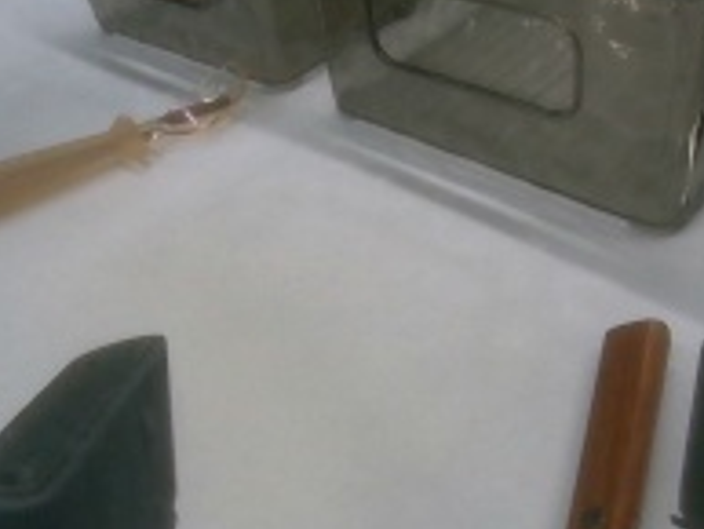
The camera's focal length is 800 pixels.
Relative to the camera, pixel [497, 195] sits at a depth of 27.2 centimetres.
The estimated depth of pixel [669, 85] from the camera is 21.2 centimetres.
In this image, the depth of pixel [607, 235] is roughly 24.8 centimetres.
